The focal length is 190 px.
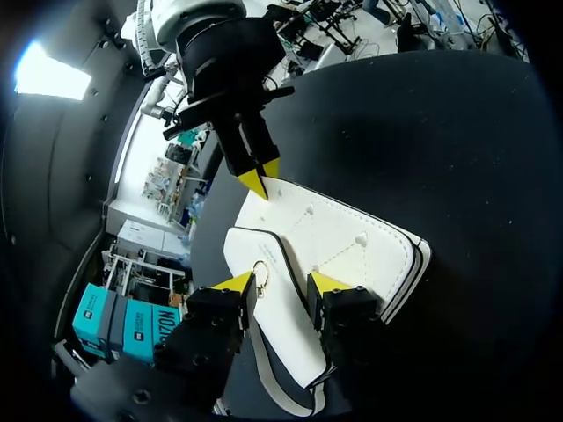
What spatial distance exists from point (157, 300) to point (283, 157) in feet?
12.10

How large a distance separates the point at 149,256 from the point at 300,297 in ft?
14.89

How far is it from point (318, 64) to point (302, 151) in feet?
5.85

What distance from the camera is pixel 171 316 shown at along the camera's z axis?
2.527 feet

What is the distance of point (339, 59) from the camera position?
1.43m

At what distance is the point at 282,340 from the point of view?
0.12 meters

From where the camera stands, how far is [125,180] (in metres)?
3.95

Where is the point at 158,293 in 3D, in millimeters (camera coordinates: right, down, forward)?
(-2329, 1599, 2721)

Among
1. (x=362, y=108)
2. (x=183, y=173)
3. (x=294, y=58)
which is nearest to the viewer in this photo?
(x=362, y=108)

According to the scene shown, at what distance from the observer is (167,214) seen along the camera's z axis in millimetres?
4568

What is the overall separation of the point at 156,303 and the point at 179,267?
1144 millimetres

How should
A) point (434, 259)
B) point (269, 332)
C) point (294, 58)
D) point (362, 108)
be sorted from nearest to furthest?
1. point (434, 259)
2. point (269, 332)
3. point (362, 108)
4. point (294, 58)

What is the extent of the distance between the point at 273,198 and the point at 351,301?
5.07 inches

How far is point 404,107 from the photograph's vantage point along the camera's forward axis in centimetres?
14.1

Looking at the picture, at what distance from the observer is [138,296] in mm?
2384

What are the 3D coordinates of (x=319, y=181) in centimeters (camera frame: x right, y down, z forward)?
(4.6, -3.3, 21.8)

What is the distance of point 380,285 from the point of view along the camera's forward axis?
0.267 feet

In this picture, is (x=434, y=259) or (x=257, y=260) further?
(x=257, y=260)

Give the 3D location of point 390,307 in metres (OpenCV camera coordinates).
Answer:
(0.055, 0.049, 0.072)

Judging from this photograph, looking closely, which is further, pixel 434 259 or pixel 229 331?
pixel 434 259

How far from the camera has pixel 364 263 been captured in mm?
94

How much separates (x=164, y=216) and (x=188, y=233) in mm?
1032

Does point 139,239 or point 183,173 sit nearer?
point 139,239
